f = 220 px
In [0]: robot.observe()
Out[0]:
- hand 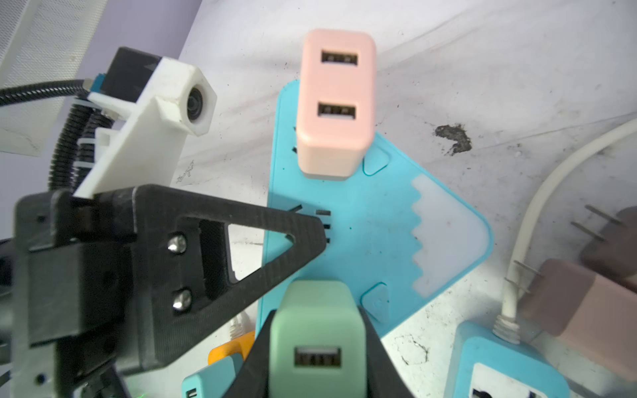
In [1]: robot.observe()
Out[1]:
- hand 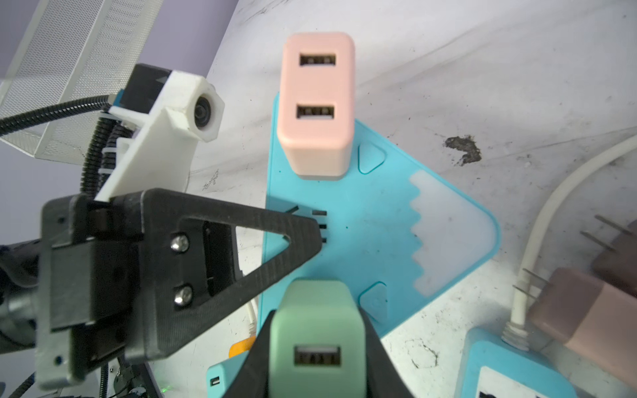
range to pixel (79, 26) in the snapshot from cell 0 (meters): 0.30
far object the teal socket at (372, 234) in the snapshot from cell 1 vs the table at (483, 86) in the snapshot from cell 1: table
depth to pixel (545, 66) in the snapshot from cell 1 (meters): 0.19
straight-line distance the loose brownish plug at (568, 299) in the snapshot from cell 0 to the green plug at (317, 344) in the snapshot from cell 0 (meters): 0.16
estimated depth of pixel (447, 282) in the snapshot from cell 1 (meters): 0.10
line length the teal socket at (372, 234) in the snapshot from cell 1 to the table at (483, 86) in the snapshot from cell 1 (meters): 0.20
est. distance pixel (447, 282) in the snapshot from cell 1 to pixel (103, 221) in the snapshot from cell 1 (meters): 0.15
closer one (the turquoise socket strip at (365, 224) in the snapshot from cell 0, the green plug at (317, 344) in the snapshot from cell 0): green plug
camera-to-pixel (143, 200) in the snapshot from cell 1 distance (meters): 0.10
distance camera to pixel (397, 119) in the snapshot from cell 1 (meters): 0.24
